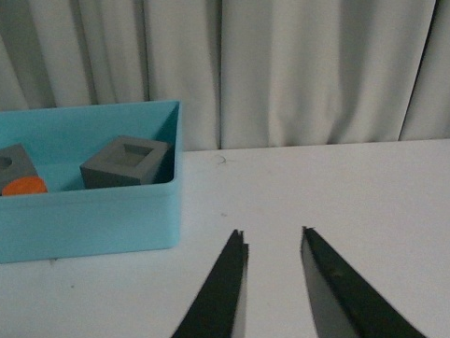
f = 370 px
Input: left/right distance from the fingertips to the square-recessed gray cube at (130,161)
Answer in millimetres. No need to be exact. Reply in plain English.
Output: 139 mm left, more or less.
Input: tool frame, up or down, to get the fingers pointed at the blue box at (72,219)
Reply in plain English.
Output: The gripper should go down.
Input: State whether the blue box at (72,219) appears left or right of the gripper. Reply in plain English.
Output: My answer: left.
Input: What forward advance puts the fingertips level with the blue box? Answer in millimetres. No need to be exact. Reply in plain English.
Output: 243 mm.
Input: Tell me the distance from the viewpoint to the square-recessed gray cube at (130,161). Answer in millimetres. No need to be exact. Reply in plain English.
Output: 498 mm, roughly.
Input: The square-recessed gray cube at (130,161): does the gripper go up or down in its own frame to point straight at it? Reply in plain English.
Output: It's down.
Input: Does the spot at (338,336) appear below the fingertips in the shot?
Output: Yes.
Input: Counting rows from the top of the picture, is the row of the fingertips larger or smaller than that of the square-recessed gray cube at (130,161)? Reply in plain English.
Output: The row number is larger for the fingertips.
